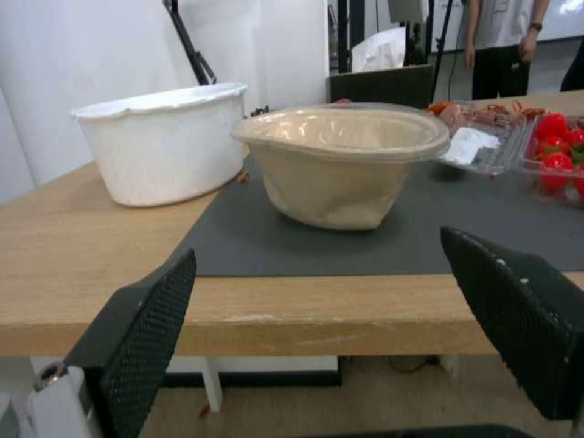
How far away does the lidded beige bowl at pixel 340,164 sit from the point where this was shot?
Measured from the camera, the lidded beige bowl at pixel 340,164 is 21.9 cm away.
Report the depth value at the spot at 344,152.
In camera coordinates, the spot at 344,152 has a depth of 20.7 cm.
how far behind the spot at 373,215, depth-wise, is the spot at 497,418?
The spot at 497,418 is more remote from the camera than the spot at 373,215 by 70.0 cm.
